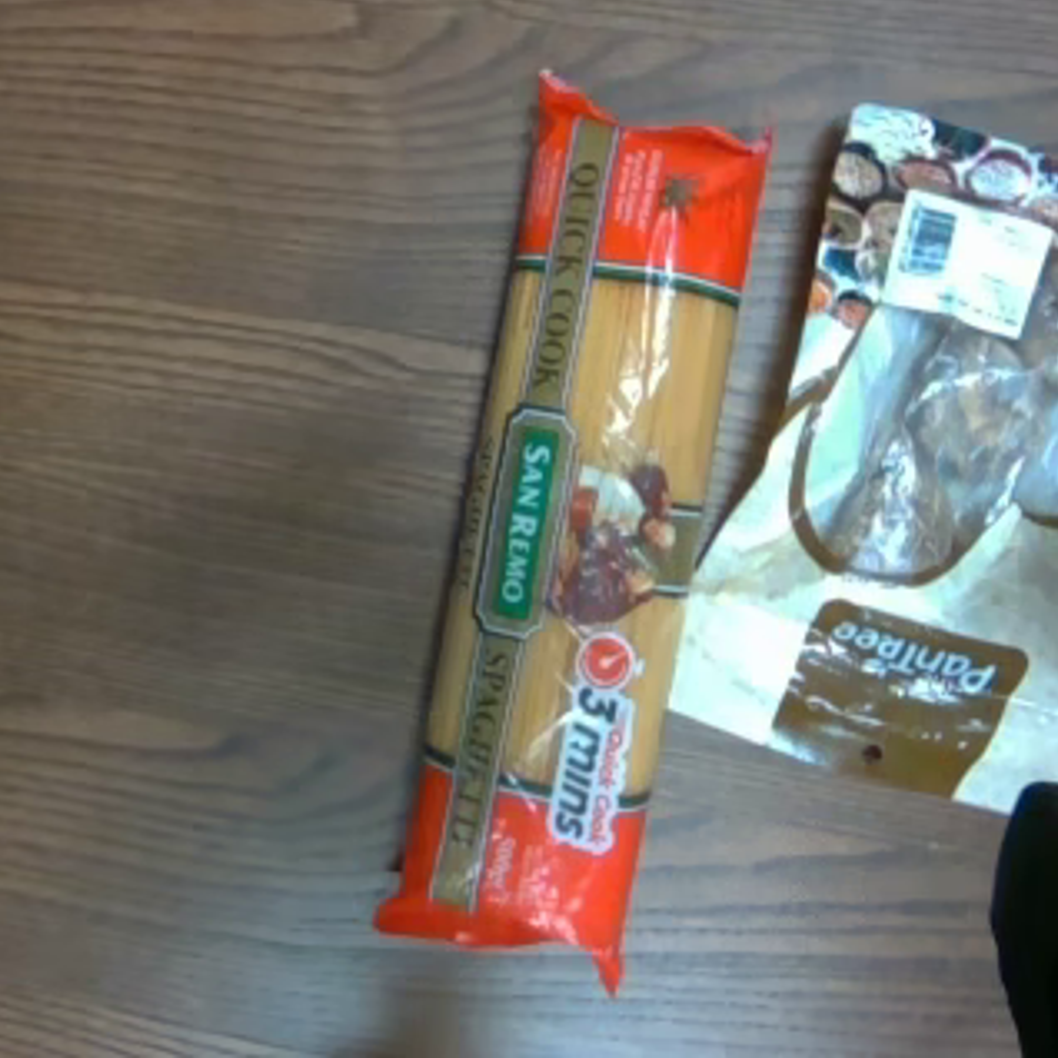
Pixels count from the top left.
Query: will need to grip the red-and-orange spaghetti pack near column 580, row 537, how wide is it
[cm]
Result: Somewhere near 8.1 centimeters.
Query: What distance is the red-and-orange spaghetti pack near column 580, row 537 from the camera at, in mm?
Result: Its depth is about 369 millimeters.
